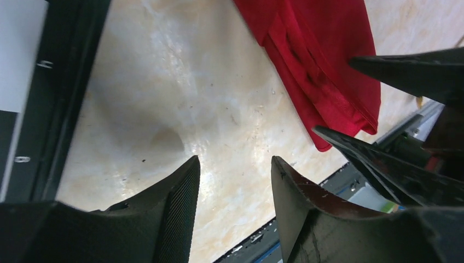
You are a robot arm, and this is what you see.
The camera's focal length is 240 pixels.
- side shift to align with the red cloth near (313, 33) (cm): right 5.5
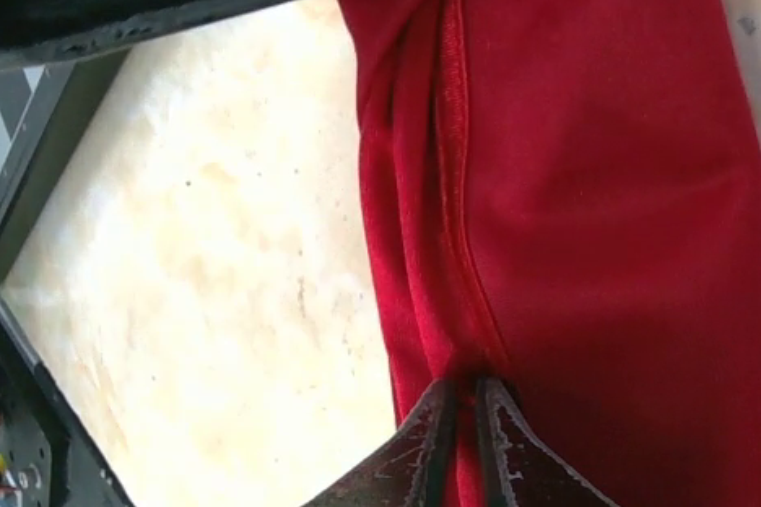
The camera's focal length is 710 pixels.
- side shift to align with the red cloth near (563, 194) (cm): right 1.8
